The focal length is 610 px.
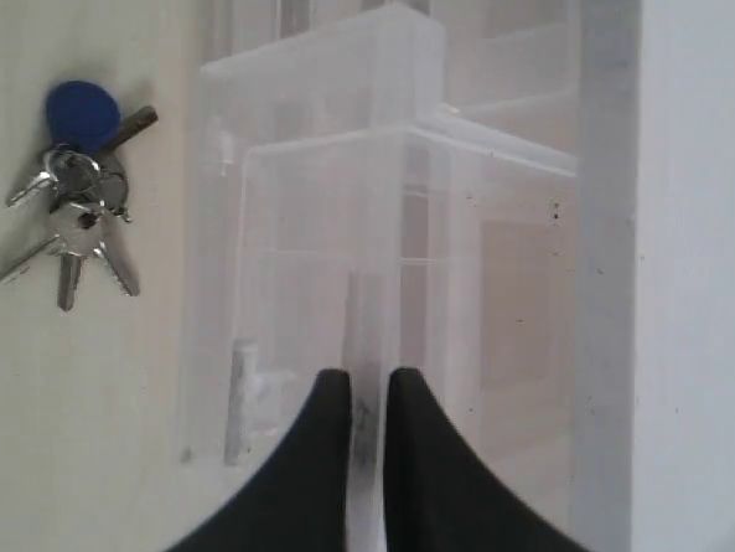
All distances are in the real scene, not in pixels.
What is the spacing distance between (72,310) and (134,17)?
145mm

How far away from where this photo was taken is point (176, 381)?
328 millimetres

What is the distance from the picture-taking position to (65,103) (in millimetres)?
277

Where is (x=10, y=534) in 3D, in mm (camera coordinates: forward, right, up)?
(278, -157, -114)

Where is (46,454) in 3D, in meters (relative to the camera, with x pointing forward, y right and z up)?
(0.286, -0.146, -0.081)

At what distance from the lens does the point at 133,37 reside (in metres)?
0.30

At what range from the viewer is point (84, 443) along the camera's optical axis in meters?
0.30

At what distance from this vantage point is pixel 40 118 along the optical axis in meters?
0.27

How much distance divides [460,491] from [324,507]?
1.7 centimetres

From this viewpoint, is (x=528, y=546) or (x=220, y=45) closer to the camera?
(x=528, y=546)

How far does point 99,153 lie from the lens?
28.9 centimetres

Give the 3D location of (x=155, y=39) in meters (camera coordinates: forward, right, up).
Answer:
(0.307, -0.107, 0.119)

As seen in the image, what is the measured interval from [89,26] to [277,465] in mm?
275

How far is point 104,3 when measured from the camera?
0.29m

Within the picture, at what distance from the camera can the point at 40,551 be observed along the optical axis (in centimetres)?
28.7

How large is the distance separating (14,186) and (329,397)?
0.754 feet

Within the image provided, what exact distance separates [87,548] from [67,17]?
0.818 ft

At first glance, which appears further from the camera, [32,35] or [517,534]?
[32,35]

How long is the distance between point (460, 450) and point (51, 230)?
0.25 meters

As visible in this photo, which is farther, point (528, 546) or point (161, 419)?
point (161, 419)

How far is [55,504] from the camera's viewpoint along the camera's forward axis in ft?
0.95
